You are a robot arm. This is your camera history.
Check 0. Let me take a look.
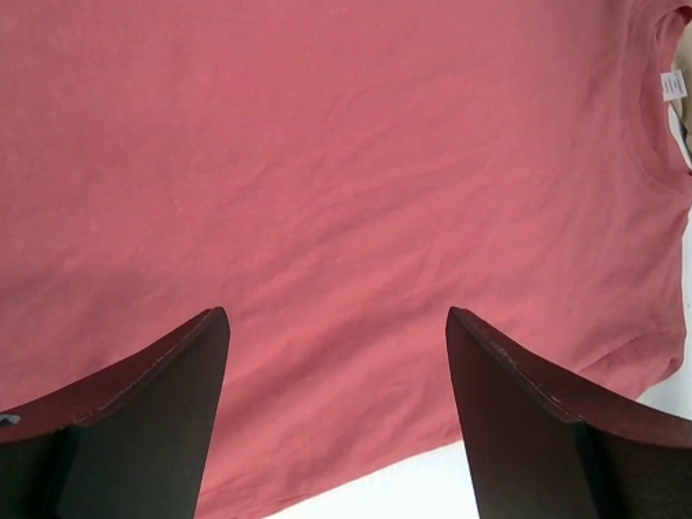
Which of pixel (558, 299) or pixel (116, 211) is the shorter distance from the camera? pixel (116, 211)
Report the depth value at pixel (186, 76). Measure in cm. about 25.5 centimeters
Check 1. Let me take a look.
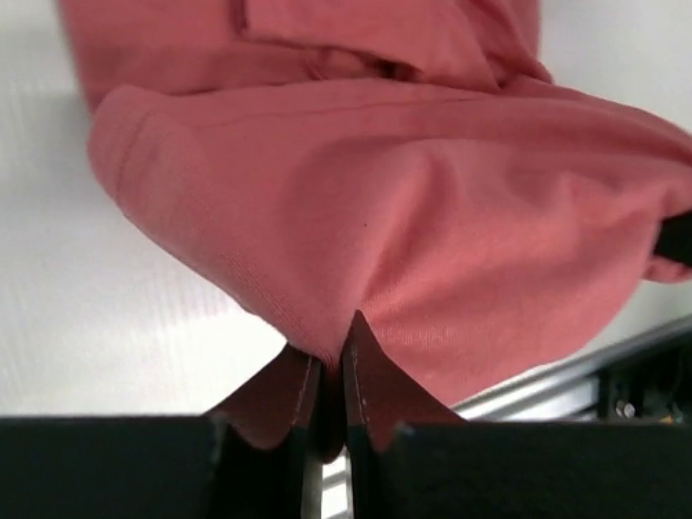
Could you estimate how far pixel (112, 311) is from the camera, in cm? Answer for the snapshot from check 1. about 25.0 centimeters
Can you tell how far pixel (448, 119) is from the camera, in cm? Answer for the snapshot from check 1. about 25.2 centimeters
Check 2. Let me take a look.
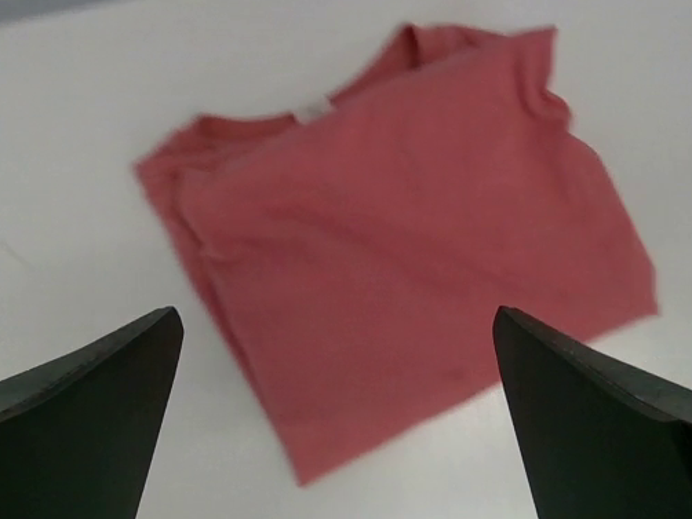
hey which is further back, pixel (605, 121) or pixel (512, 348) pixel (605, 121)
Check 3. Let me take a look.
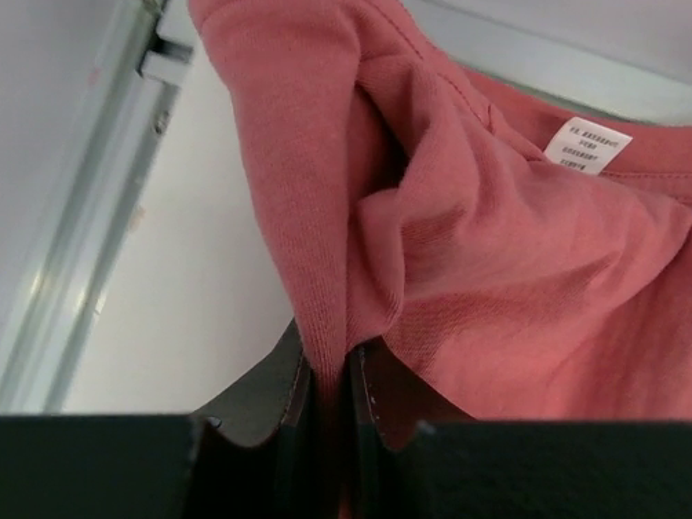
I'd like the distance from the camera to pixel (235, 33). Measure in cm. about 12.3 centimeters
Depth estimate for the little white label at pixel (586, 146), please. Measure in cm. about 19.2 centimeters
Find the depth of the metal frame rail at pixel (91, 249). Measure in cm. about 22.1 centimeters
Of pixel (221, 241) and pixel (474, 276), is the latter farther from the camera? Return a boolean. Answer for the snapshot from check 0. true
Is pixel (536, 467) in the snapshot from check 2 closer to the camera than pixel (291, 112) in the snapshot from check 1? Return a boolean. true
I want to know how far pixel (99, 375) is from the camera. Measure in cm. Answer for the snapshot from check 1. about 25.5 centimeters
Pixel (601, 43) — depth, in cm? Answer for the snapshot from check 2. about 38.8 centimeters
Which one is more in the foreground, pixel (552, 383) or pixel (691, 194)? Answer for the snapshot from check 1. pixel (691, 194)
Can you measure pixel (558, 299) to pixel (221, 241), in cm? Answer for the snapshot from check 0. about 26.8 centimeters
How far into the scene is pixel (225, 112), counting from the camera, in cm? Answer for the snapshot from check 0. about 26.6 centimeters
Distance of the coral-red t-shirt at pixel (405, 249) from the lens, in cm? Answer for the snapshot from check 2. about 34.9 centimeters
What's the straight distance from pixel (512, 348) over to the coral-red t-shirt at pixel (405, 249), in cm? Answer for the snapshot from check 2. about 21.4 centimeters
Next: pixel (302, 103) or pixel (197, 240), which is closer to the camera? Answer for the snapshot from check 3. pixel (302, 103)
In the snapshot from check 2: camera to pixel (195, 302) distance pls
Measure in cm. about 36.1 centimeters
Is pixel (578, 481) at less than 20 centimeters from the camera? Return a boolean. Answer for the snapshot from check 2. true
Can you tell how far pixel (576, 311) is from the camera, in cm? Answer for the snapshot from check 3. about 17.1 centimeters
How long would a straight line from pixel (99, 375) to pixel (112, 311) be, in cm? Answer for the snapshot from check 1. about 3.2 centimeters
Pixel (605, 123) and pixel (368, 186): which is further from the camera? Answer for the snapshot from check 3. pixel (605, 123)
